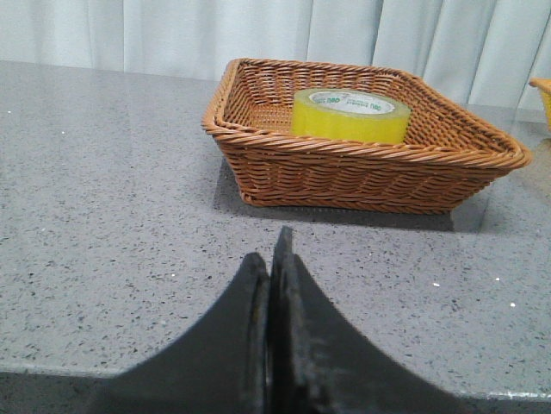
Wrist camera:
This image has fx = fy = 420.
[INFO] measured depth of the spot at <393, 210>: 13.4 inches
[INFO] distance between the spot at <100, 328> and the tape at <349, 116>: 9.8 inches
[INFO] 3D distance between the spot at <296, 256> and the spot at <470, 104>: 30.4 inches
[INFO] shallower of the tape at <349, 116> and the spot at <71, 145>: The tape at <349, 116>
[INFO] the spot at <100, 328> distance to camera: 8.2 inches
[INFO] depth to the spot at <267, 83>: 22.9 inches
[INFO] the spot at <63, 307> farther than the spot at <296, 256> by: 4.2 inches
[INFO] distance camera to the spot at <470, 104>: 30.6 inches
